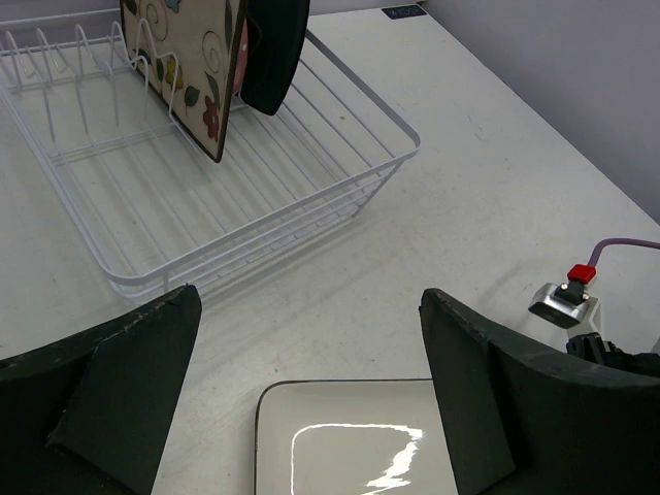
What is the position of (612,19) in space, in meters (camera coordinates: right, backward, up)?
(0.461, -0.639, 0.370)

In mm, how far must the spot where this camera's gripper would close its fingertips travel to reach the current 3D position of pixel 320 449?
238

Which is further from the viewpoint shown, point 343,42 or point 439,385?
point 343,42

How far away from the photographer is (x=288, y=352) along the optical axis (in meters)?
0.371

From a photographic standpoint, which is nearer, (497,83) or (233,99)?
(233,99)

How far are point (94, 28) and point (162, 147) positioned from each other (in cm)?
19.1

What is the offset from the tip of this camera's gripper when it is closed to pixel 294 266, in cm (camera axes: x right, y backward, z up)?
(-2.3, -26.9, 0.1)

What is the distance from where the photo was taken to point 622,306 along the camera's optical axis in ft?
1.743

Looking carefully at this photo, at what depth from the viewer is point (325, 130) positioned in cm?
53.9

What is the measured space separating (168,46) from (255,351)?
32.4cm

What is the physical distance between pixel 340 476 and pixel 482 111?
602 mm

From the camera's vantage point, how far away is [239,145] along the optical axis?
480 millimetres

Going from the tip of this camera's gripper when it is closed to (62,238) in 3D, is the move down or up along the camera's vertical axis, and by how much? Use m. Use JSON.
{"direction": "up", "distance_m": 0.028}

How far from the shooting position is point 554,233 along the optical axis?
568 millimetres

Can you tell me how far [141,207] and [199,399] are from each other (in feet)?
0.644

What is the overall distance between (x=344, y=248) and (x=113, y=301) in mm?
234

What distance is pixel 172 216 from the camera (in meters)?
0.407

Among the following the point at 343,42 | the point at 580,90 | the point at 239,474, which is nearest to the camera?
the point at 239,474

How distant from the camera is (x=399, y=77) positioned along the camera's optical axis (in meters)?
0.654

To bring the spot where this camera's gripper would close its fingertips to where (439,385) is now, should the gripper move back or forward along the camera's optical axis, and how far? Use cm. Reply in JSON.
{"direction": "back", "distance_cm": 2.4}

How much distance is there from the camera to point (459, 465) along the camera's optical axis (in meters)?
0.108

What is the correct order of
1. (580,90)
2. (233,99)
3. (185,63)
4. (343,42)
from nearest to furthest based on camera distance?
(185,63)
(233,99)
(343,42)
(580,90)

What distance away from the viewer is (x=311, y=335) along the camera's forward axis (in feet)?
1.264

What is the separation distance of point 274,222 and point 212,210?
0.066 m

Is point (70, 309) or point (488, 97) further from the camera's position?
point (488, 97)

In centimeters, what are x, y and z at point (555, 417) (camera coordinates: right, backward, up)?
(3.6, -6.3, -2.6)

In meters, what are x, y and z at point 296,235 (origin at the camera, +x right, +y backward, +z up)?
(-0.028, -0.439, 0.017)
